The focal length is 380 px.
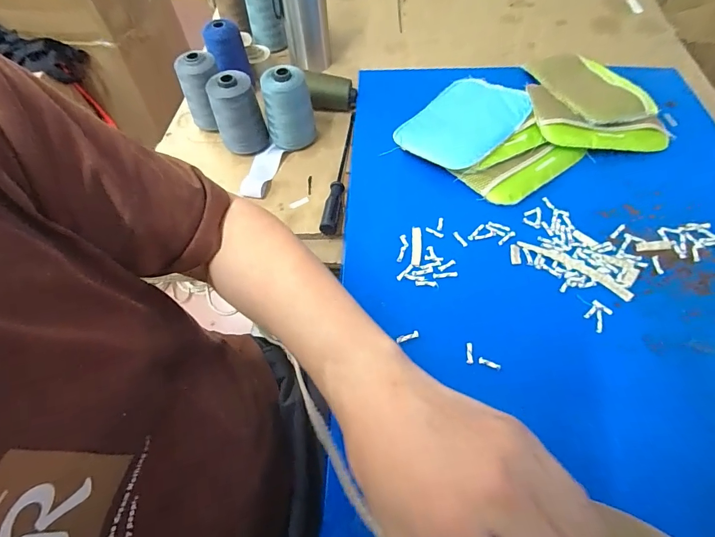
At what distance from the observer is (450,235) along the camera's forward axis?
493 mm

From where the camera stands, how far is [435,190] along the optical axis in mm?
531

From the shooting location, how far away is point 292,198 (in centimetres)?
57.4

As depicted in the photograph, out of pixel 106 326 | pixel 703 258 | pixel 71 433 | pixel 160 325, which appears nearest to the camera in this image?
pixel 71 433

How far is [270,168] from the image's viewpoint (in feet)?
1.986

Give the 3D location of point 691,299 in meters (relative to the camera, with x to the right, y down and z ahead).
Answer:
(0.380, 0.035, 0.430)

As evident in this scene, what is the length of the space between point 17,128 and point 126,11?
4.693ft

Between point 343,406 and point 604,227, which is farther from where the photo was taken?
point 604,227

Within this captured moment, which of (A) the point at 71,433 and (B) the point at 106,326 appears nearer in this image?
(A) the point at 71,433

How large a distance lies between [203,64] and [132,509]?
0.570 metres

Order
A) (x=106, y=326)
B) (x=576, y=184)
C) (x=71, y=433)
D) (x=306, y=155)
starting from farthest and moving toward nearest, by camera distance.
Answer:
(x=306, y=155), (x=576, y=184), (x=106, y=326), (x=71, y=433)

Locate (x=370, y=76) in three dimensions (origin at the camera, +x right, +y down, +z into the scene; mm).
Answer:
(25, -348, 687)

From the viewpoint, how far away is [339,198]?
546mm

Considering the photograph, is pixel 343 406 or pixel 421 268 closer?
pixel 343 406

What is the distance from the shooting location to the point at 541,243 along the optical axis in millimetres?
482

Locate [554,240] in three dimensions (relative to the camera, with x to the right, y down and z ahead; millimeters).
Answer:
(252, -36, 483)

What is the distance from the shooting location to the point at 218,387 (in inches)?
14.11

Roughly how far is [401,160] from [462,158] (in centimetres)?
8.9

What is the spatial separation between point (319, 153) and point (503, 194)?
295 mm

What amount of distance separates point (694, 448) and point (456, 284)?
0.867 ft

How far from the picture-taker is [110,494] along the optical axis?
0.754ft

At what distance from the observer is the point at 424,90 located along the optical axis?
2.112 feet

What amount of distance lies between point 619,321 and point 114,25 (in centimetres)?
162.9
